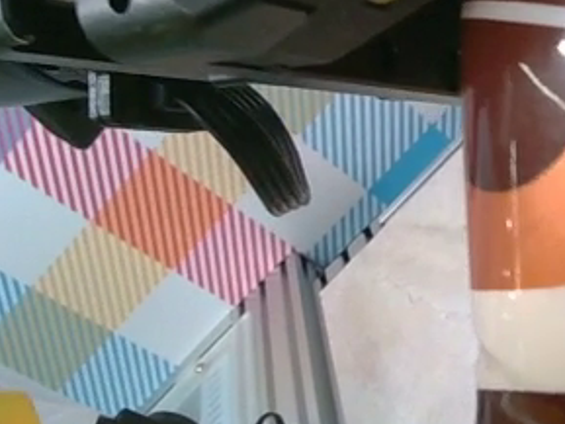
The distance between the lens and the spot at (237, 415) is 638 mm.
The camera sees the spot at (51, 204) at a depth of 683 mm.
Measured from the camera, the spot at (509, 352) is 66 mm away.
The distance from the camera to the spot at (513, 321) is 64 mm.
The distance from the camera to the spot at (532, 284) is 62 mm.
The Euclidean distance from the spot at (347, 378) to the spot at (509, 352) measures 490 mm.
Along the camera's viewing axis, the spot at (395, 176) is 701 mm out.
The spot at (347, 378) is at a depth of 544 mm.
